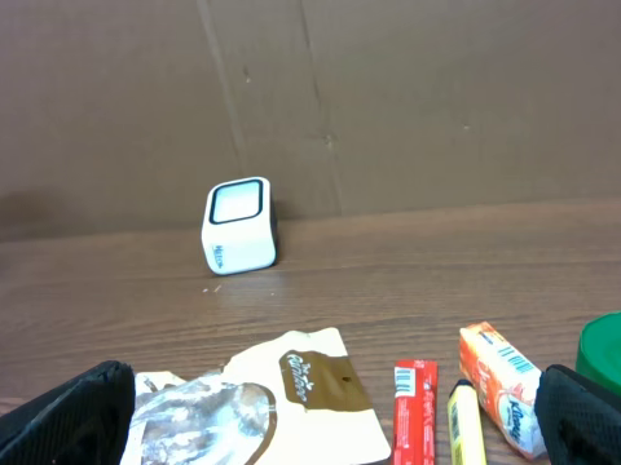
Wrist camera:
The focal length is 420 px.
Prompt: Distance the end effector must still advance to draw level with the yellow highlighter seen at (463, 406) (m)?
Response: 0.132 m forward.

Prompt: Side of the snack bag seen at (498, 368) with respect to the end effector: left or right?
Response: right

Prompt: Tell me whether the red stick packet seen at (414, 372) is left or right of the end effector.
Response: I'd say right.

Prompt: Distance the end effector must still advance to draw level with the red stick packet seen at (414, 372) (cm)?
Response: Close to 18.2 cm.

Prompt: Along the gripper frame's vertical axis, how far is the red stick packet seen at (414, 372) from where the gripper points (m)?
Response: Go 0.167 m down.

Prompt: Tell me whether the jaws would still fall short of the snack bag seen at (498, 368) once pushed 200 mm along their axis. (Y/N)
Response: N

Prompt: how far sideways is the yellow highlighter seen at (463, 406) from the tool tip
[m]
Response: That's 0.082 m to the right.

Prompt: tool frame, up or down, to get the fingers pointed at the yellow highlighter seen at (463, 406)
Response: Move the gripper down.

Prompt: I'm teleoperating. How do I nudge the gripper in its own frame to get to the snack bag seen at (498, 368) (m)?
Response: You'd move 0.101 m to the right, 0.119 m down and 0.134 m forward.

